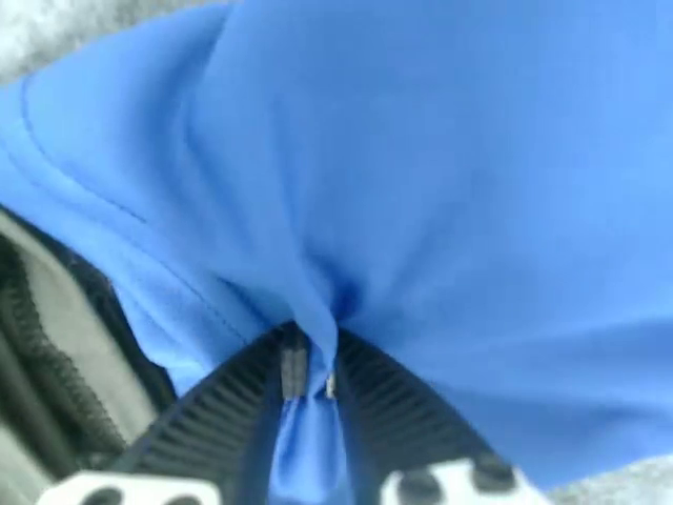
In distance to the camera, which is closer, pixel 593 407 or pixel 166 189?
pixel 166 189

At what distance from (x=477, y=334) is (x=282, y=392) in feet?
0.195

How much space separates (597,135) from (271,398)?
10.0 cm

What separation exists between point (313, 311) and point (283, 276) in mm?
13

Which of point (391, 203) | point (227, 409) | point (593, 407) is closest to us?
point (227, 409)

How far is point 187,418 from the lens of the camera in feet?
0.305

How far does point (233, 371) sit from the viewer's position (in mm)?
108

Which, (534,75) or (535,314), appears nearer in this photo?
(534,75)

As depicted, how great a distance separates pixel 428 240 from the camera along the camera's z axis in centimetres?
12.8

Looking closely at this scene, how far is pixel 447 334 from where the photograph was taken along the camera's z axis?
138mm

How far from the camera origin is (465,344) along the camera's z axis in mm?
140

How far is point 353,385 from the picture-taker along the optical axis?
10.5cm

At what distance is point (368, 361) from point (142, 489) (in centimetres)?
5.6

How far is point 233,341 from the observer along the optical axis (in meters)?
0.130

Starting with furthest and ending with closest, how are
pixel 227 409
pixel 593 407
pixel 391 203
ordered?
pixel 593 407 → pixel 391 203 → pixel 227 409

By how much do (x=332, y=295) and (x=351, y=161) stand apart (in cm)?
3.8

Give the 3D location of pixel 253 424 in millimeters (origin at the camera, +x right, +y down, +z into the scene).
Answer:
(-16, 33, 92)

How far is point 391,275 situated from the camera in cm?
13.1

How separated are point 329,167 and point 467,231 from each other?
0.041 m

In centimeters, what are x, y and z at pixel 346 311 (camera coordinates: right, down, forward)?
(0.4, 1.7, 13.6)

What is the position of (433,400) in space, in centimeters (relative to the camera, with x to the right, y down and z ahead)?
(2.0, 3.0, 9.8)

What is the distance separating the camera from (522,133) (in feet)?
0.381

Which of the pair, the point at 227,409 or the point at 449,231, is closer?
the point at 227,409
